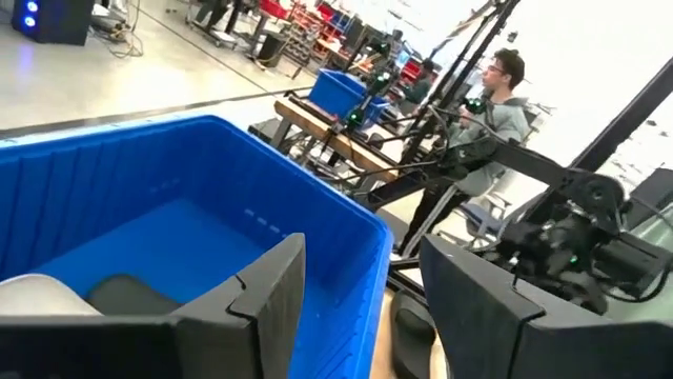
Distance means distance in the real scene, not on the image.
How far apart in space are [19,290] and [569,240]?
2.217 ft

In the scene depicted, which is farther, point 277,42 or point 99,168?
point 277,42

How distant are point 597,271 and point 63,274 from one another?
75.1 centimetres

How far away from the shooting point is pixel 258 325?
0.06m

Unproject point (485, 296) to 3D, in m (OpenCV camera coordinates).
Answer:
(0.030, 0.021, 0.068)

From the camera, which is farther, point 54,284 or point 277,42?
point 277,42

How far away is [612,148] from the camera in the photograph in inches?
26.49

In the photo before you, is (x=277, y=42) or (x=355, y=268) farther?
(x=277, y=42)

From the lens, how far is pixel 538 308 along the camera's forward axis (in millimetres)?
62

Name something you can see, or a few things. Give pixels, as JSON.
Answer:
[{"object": "person", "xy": [505, 105]}]

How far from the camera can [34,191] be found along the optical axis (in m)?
0.38

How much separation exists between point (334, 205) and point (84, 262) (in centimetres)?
41.1

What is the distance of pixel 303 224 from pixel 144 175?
0.30 m

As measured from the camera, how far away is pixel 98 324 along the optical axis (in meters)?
0.04

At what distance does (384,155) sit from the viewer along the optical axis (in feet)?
6.51

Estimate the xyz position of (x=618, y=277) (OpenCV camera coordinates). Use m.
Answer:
(0.389, 0.118, 0.469)

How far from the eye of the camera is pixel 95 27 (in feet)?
11.41

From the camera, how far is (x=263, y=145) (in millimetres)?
661
